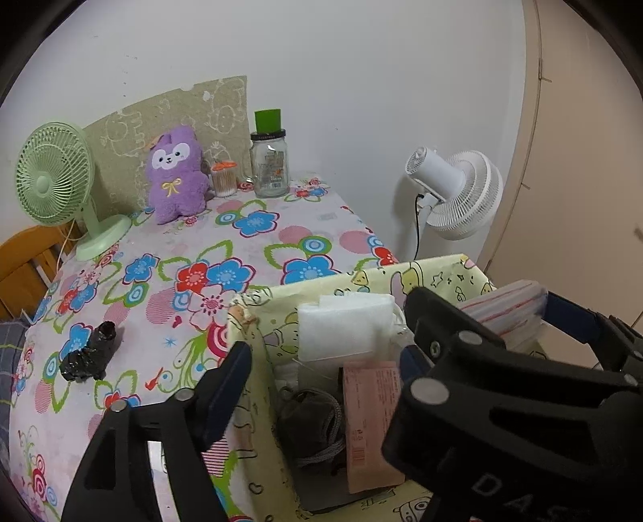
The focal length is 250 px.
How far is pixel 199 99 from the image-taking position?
1.320 feet

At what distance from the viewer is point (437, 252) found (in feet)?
3.471

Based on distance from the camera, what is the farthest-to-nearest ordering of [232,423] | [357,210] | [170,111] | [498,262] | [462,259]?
[498,262], [357,210], [170,111], [462,259], [232,423]

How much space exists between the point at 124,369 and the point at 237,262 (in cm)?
21.4

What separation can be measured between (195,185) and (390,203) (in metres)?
0.606

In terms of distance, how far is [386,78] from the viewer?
19.43 inches

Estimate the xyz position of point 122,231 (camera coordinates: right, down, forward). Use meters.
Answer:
(-0.458, -0.113, 0.417)

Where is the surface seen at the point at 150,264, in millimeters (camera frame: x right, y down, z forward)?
(-287, -26, 337)

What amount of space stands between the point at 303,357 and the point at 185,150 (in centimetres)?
49.9

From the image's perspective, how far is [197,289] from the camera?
29.6 centimetres

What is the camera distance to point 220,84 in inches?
15.63

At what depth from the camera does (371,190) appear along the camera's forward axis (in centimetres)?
73.1

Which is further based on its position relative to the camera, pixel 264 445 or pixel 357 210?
pixel 357 210

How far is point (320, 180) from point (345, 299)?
0.489 m

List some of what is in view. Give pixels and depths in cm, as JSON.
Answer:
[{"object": "pink paper packet", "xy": [371, 421], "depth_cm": 14.0}, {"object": "white tissue pack", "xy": [345, 333], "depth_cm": 15.6}, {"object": "flowered tablecloth", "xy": [193, 257], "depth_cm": 34.8}, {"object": "dark drawstring pouch", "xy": [309, 421], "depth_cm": 13.2}]

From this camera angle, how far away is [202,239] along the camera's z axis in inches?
15.10

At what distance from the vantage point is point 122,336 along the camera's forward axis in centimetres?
23.2
